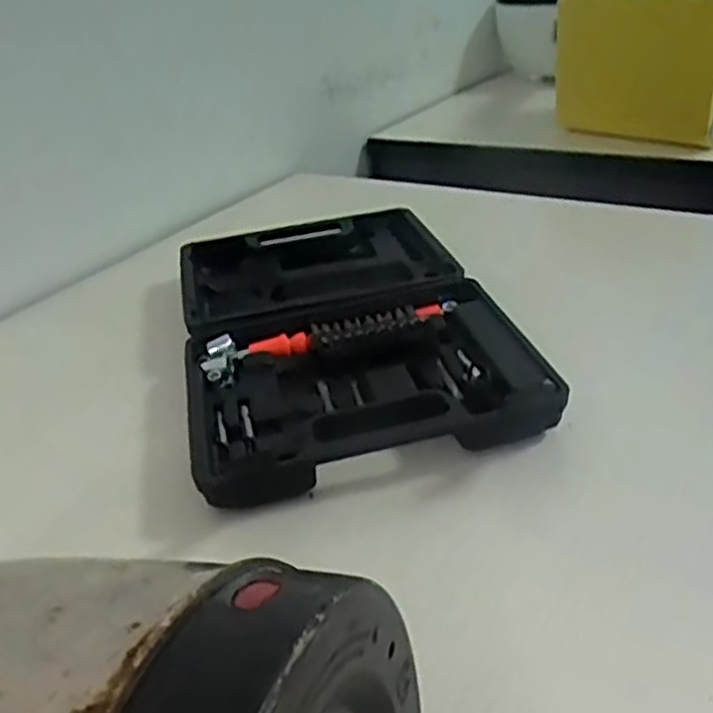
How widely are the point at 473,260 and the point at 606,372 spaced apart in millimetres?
256

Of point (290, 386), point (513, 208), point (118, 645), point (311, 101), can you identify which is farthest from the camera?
point (311, 101)

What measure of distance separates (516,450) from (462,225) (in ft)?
1.654

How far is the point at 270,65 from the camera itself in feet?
3.437

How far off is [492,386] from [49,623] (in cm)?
32.1

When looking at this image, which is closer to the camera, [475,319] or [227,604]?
[227,604]

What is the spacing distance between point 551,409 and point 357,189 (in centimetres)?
50.8

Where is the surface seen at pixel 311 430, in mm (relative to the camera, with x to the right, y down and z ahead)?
(-25, 41, 408)

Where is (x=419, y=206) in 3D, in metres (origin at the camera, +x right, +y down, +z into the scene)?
(0.074, -0.176, 0.863)

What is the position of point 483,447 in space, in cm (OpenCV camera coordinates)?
(7.1, 5.1, 41.2)

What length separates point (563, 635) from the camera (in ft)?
1.027

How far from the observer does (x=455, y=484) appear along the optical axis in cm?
40.2

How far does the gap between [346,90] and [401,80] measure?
0.259 metres

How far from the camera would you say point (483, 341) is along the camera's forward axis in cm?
47.5

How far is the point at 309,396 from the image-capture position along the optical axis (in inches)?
18.47

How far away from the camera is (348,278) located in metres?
0.615

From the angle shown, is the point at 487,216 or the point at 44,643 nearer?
the point at 44,643

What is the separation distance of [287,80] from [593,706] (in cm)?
95.1

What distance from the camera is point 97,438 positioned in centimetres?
49.2

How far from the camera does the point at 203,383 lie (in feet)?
1.559

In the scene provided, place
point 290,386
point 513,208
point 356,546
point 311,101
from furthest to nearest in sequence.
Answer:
point 311,101, point 513,208, point 290,386, point 356,546

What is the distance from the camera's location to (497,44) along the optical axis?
4.463 feet

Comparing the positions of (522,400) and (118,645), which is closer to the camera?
(118,645)
